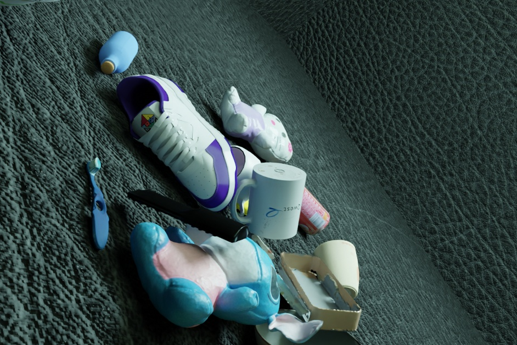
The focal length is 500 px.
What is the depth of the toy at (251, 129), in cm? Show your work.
Opposite edges: (220, 102), (292, 153)
Actual span ≈ 20.0 cm
Apparent span = √((292 − 220)² + (153 − 102)²) = 88 px
Distance = focal length × actual span ÷ apparent span = 500 × 20.0 ÷ 88 = 113.6 cm
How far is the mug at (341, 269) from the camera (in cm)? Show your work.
Opposite edges: (315, 249), (357, 295)
Actual span ≈ 12.5 cm
Apparent span = √((357 − 315)² + (295 − 249)²) = 62 px
Distance = focal length × actual span ÷ apparent span = 500 × 12.5 ÷ 62 = 100.8 cm
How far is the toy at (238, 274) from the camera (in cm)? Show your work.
Opposite edges: (147, 293), (321, 321)
Actual span ≈ 19.7 cm
Apparent span = √((321 − 147)² + (321 − 293)²) = 176 px
Distance = focal length × actual span ÷ apparent span = 500 × 19.7 ÷ 176 = 56.0 cm
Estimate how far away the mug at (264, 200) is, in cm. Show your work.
Opposite edges: (268, 162), (268, 239)
Actual span ≈ 11.9 cm
Apparent span = 239 − 162 = 77 px
Distance = focal length × actual span ÷ apparent span = 500 × 11.9 ÷ 77 = 77.3 cm
